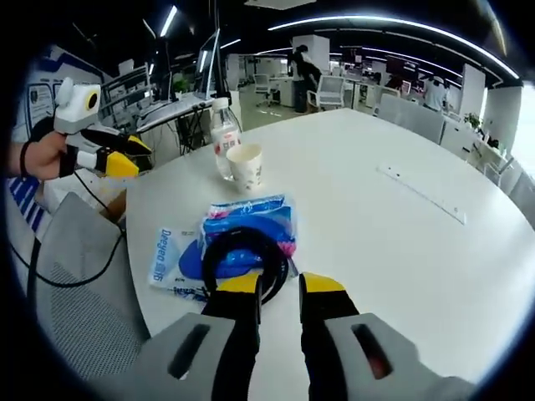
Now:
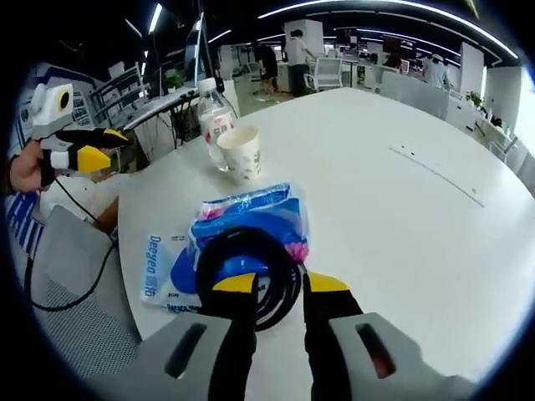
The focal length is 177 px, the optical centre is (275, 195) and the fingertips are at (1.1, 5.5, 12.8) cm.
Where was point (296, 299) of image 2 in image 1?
[282, 285]
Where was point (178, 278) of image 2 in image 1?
[185, 266]
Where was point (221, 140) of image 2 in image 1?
[229, 154]
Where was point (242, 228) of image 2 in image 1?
[242, 228]
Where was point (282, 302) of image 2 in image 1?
[272, 288]
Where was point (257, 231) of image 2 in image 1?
[255, 231]
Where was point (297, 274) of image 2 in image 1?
[286, 266]
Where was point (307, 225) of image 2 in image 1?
[296, 227]
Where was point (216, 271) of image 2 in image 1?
[219, 261]
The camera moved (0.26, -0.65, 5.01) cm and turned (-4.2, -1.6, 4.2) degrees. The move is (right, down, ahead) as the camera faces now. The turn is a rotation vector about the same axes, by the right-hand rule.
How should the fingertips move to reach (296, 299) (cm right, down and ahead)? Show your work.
In image 1: (282, 285)
Lens distortion: too large to triangulate
Depth ≈ 14.6 cm
Right of the camera ≈ 1.9 cm
Down from the camera ≈ 9.9 cm
From the fingertips = (right, down, depth) - fingertips = (1.9, 9.9, 14.6) - (1.1, 5.5, 12.8) = (0.8, 4.4, 1.8) cm
Would the fingertips close on that exact spot? no
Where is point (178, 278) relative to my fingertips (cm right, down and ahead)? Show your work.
In image 1: (185, 266)
Lens distortion: too large to triangulate
Depth ≈ 17.3 cm
Right of the camera ≈ -11.8 cm
Down from the camera ≈ 10.1 cm
From the fingertips = (right, down, depth) - fingertips = (-11.8, 10.1, 17.3) - (1.1, 5.5, 12.8) = (-12.9, 4.6, 4.5) cm
Would the fingertips close on that exact spot? no
